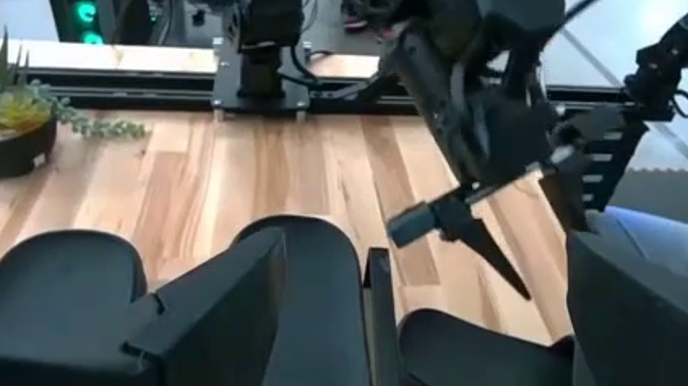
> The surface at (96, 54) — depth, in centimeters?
80.5
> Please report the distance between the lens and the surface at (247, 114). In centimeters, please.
70.9
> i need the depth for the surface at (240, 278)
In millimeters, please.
83
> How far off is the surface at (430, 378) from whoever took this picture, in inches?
15.9
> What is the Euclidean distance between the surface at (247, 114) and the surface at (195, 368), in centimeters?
66.2
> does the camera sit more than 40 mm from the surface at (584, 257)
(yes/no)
Yes
